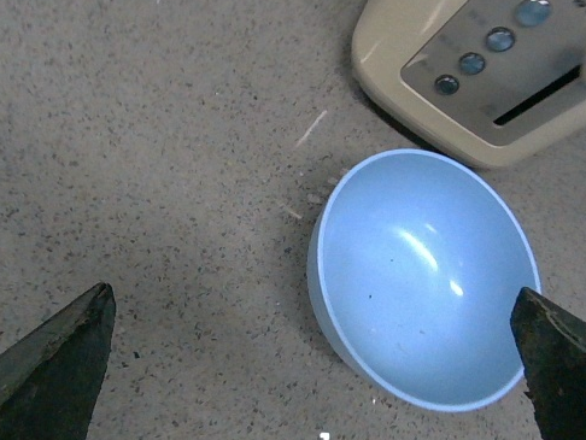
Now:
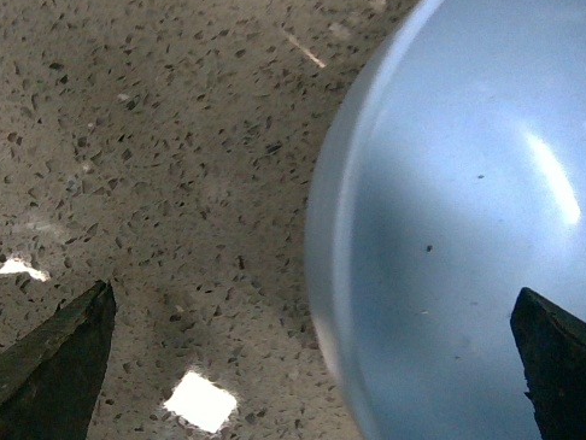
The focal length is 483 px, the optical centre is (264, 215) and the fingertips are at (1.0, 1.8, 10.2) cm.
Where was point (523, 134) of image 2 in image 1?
[404, 236]
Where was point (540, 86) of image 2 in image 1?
[405, 213]
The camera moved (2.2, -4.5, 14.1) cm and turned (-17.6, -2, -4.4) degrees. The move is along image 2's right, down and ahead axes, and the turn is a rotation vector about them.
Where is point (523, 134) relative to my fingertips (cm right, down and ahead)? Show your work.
Same point in image 1: (404, 236)
Lens distortion: small
Corrected for the turn = (404, 236) rotated by (17.6, 2, 4.4) degrees = (431, 96)
Parallax in x = 431 - 523 = -92 px
Pixels from centre = 431 - 264 = 167 px
Depth = (focal length * move right - pixels from centre * move ahead) / parallax = (483 * 2.2 - 167 * 14.1) / (-92) = (1062.6 - 2354.7) / (-92) = -1292.1 / (-92) = 14.0 cm
Right of the camera = (x - centre x) * depth / focal length = (523 - 264) * 14.0 / 483 = 7.5 cm
Down from the camera = (y - centre y) * depth / focal length = (134 - 215) * 14.0 / 483 = -2.3 cm
From the fingertips = (right, down, depth) - fingertips = (7.5, -2.3, 14.0) - (1.0, 1.8, 10.2) = (6.5, -4.1, 3.8) cm
If I closed now, would that point be between the fingertips? no
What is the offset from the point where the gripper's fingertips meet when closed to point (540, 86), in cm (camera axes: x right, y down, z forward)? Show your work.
Same point in image 1: (405, 213)
Lens distortion: small
Corrected for the turn = (405, 213) rotated by (17.6, 2, 4.4) degrees = (436, 71)
Parallax in x = 436 - 540 = -104 px
Pixels from centre = 436 - 264 = 172 px
Depth = (focal length * move right - pixels from centre * move ahead) / parallax = (483 * 2.2 - 172 * 14.1) / (-104) = (1062.6 - 2425.2) / (-104) = -1362.6 / (-104) = 13.1 cm
Right of the camera = (x - centre x) * depth / focal length = (540 - 264) * 13.1 / 483 = 7.5 cm
Down from the camera = (y - centre y) * depth / focal length = (86 - 215) * 13.1 / 483 = -3.5 cm
From the fingertips = (right, down, depth) - fingertips = (7.5, -3.5, 13.1) - (1.0, 1.8, 10.2) = (6.5, -5.3, 2.9) cm
If I closed now, would that point be between the fingertips? no
